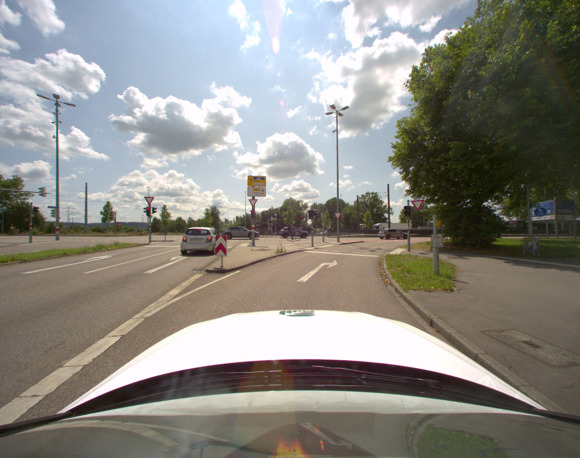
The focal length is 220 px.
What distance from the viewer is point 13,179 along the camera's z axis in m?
50.7

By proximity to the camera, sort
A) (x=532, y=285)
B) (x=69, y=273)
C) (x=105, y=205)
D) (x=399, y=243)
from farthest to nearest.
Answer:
(x=105, y=205), (x=399, y=243), (x=69, y=273), (x=532, y=285)

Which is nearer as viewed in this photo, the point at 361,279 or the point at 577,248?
the point at 361,279

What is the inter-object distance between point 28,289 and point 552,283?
44.6ft

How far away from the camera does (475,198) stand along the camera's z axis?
17118 millimetres

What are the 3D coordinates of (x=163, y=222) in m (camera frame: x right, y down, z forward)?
(-35.11, -1.44, 58.17)

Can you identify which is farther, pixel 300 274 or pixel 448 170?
pixel 448 170

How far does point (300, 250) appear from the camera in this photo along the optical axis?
48.7ft

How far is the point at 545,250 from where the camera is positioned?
15593mm

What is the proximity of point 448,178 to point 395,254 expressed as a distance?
8198mm

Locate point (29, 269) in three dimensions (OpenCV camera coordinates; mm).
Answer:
(-8920, 1387, 7321)

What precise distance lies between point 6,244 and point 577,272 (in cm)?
3639

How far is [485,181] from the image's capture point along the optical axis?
45.9ft

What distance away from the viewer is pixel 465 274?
290 inches

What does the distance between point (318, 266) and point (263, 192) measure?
1251cm

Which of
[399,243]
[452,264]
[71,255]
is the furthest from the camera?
[399,243]

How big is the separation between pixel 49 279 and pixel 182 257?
486 centimetres

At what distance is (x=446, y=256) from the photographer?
12198 millimetres

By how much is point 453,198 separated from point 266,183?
1534 cm

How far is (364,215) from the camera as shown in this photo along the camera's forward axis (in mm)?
70228

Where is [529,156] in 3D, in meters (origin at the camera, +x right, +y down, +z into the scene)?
(13.46, -4.00, 12.44)

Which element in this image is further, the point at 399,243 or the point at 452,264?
the point at 399,243

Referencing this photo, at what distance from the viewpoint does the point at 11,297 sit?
14.9 ft
